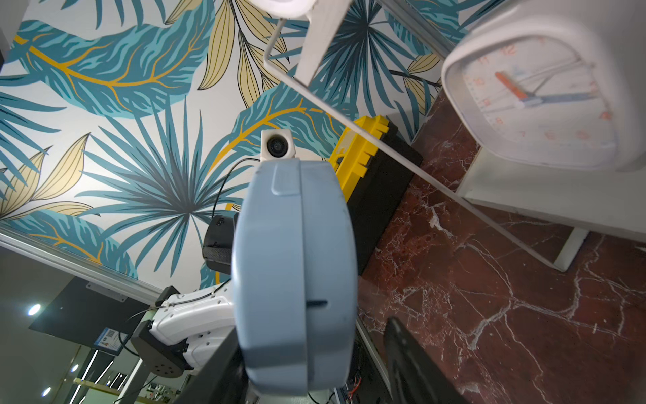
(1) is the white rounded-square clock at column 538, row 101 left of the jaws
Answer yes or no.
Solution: no
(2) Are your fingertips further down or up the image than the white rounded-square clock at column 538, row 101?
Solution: down
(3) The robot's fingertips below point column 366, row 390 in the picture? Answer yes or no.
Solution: no
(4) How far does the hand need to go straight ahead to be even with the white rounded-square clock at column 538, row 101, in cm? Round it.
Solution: 7 cm
